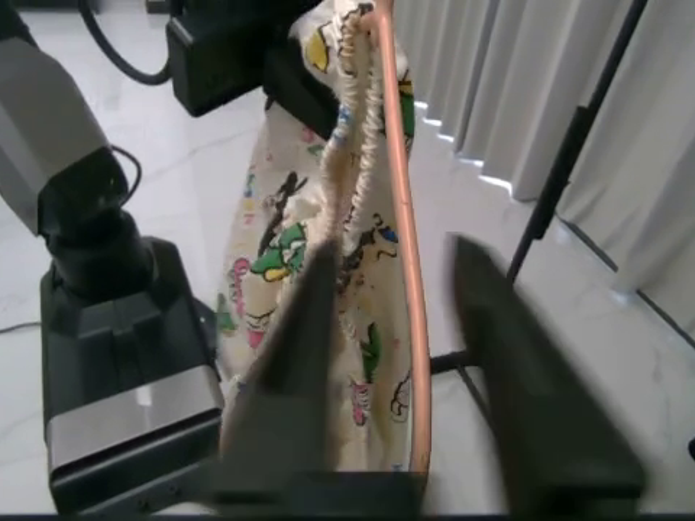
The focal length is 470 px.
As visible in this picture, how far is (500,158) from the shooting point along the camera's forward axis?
6.422 feet

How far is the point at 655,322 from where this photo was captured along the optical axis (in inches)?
58.09

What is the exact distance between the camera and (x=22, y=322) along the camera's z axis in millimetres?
1290

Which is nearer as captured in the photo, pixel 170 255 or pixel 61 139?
pixel 61 139

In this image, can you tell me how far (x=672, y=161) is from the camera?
1.27m

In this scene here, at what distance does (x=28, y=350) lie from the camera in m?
1.23

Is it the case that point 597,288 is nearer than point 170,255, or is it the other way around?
point 170,255

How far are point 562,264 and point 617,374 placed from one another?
46.1 cm

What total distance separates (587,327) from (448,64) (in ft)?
4.27

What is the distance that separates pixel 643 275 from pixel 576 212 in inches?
13.61

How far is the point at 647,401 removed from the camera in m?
1.26

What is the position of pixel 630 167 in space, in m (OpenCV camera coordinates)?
(0.895, -0.296, 1.453)

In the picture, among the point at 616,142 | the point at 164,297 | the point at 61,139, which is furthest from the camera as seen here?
the point at 616,142

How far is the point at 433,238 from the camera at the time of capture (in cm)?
170.3

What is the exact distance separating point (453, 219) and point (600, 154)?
54.5 centimetres

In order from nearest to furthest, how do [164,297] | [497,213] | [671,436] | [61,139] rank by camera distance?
[61,139] < [164,297] < [671,436] < [497,213]

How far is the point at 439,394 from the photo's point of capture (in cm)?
123.8

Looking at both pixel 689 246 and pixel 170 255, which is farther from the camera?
pixel 689 246

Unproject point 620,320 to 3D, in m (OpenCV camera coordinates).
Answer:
(0.875, 0.193, 1.475)

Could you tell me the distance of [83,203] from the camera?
42.1cm

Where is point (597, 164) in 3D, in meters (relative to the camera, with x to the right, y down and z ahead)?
(0.859, -0.332, 1.586)

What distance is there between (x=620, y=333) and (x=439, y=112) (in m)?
1.31

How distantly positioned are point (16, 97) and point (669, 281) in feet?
5.47
